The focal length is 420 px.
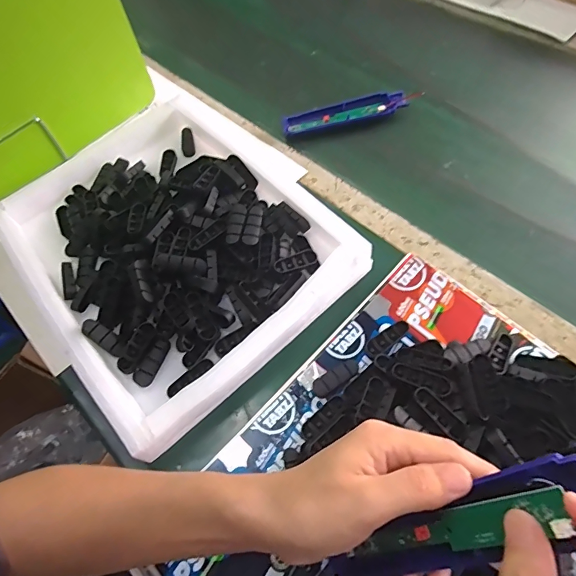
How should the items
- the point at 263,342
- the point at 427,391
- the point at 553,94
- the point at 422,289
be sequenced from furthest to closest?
the point at 553,94, the point at 422,289, the point at 263,342, the point at 427,391

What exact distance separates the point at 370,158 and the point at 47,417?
89.8cm

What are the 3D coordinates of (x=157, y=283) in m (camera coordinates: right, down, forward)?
(-0.132, -0.006, 0.420)

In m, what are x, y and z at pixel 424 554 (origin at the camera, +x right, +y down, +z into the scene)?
(0.077, 0.150, 0.245)

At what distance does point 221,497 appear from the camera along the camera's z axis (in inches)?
10.13

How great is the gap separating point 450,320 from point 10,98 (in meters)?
0.520

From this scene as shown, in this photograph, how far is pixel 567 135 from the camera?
0.539 meters

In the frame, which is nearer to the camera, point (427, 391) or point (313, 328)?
point (427, 391)

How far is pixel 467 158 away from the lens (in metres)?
0.523

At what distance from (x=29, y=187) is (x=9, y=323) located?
3.189 feet

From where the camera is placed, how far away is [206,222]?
1.462 ft

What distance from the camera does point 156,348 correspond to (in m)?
0.400

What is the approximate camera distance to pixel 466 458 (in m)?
0.242

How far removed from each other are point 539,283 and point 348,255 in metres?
0.221

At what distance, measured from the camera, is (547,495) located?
0.663 feet

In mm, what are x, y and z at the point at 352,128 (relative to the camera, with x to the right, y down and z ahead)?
(87, -218, 559)

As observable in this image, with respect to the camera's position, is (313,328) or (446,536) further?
(313,328)

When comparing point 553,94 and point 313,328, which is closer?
point 313,328

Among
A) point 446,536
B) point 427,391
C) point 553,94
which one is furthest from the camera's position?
point 553,94

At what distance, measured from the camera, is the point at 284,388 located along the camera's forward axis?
39.8 centimetres

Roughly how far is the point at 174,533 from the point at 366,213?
0.370m

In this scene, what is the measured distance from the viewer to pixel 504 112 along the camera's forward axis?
22.30 inches

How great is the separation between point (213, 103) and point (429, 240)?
0.397 metres
